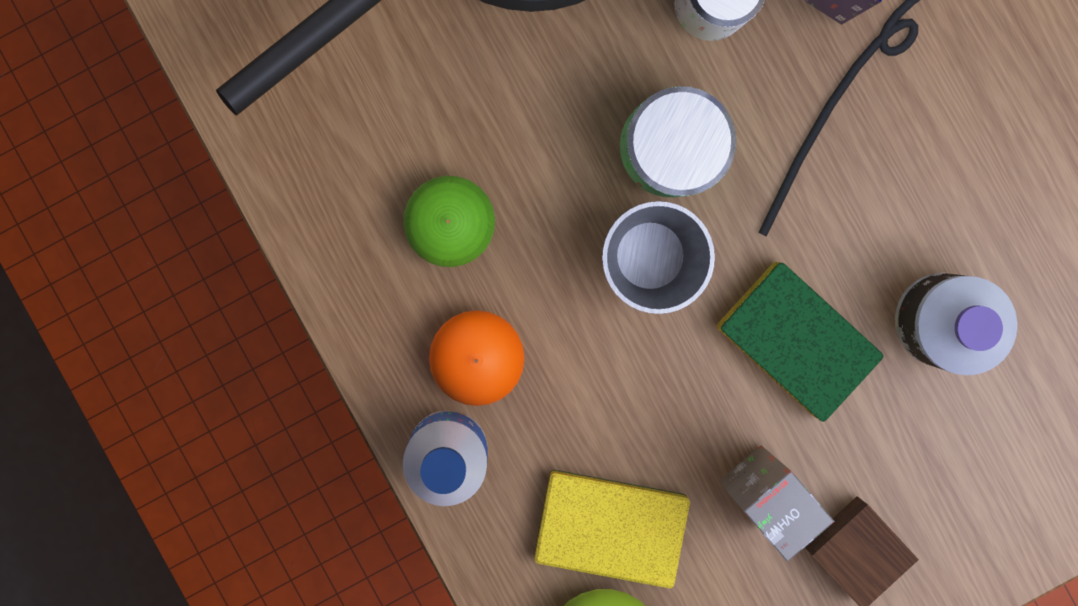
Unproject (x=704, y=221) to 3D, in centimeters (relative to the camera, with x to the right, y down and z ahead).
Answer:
(11.9, -5.9, 175.1)

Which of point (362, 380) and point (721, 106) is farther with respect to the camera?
point (362, 380)

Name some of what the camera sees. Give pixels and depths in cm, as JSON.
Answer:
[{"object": "bottle", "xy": [956, 323], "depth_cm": 162.1}, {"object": "can", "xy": [678, 142], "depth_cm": 163.9}]

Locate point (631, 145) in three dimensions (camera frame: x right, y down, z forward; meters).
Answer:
(0.062, -0.107, 1.640)

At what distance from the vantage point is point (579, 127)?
5.732ft

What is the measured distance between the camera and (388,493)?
248.9 centimetres

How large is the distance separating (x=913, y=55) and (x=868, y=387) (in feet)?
0.792

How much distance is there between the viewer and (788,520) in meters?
1.575

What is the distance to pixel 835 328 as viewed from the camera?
171.4cm

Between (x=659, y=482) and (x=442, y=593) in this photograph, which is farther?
(x=442, y=593)

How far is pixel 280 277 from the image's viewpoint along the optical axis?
1.747 m

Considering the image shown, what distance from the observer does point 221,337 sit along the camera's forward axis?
8.139 feet

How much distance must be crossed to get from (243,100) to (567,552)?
1.309 feet

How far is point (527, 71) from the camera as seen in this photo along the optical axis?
1.745 meters

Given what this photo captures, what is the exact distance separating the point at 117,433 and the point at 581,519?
0.884 meters

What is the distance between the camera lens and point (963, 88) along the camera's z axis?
175.1 cm

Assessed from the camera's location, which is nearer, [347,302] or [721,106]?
[721,106]

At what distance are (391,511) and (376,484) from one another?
31 mm
